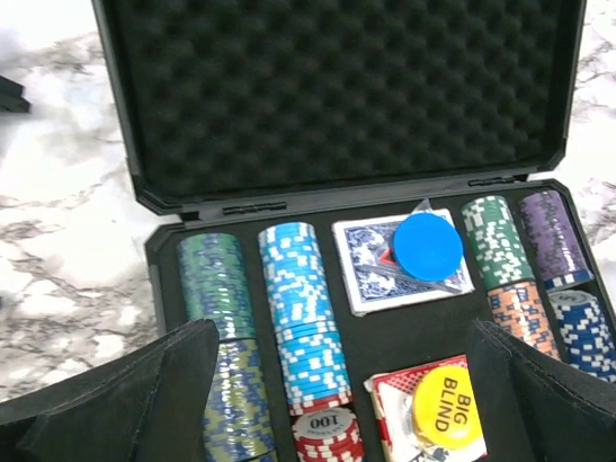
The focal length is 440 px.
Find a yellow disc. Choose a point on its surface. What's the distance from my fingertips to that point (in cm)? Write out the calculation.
Where the fingertips would meet: at (340, 332), depth ~ 14.9 cm
Yellow disc: at (445, 417), depth ~ 26.7 cm
Forward = object depth - fingertip depth = 26.7 - 14.9 = 11.8 cm
Right of the fingertips ~ 5.8 cm
Down from the fingertips ~ 6.7 cm
Distance = sqrt(forward**2 + right**2 + down**2) = sqrt(11.8**2 + 5.8**2 + 6.7**2) = 14.8 cm
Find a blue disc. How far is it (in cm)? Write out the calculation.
Position in the image: (426, 242)
Edge pixels: (393, 247), (462, 247)
Span in the image = 462 - 393 = 69 px
Real span ~ 4.9 cm
Depth = focal length * real span / span in the image = 440 * 4.9 / 69 = 31.2 cm
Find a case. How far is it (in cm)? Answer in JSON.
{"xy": [320, 113], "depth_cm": 31.5}
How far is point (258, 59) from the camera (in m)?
0.290
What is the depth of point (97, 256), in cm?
31.9
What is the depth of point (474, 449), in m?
0.273
